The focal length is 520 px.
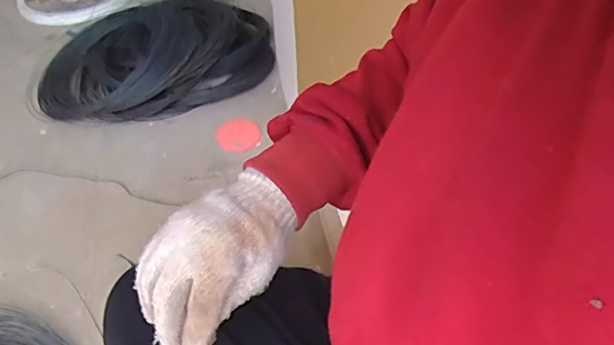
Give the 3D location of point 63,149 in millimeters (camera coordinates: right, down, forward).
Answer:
(-407, -39, 836)

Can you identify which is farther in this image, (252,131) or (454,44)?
(252,131)

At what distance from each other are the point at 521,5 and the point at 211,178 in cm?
67.2

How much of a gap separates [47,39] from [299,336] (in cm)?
90.7

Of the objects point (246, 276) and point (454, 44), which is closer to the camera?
point (454, 44)

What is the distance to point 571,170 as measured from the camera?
0.546 ft

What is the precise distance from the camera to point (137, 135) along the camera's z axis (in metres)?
0.86

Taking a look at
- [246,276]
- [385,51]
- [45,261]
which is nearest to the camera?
[246,276]

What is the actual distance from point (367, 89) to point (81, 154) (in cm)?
60.3

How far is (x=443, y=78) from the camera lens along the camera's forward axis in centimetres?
22.8

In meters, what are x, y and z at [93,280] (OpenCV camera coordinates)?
(-0.300, 0.152, 0.706)

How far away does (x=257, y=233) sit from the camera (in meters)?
0.34

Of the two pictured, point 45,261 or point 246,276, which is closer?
point 246,276

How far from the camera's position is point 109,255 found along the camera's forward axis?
2.394ft

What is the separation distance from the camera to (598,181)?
0.516 feet

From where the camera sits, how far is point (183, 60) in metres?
0.92

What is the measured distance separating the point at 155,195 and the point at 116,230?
81 mm

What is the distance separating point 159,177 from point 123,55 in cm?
26.4

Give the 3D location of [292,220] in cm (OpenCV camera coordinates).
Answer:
(-1.1, 3.4, 37.3)

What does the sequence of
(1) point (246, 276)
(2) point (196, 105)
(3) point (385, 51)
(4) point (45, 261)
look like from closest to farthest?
1. (1) point (246, 276)
2. (3) point (385, 51)
3. (4) point (45, 261)
4. (2) point (196, 105)

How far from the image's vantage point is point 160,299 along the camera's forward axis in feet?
1.08

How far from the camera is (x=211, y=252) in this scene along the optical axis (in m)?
0.32
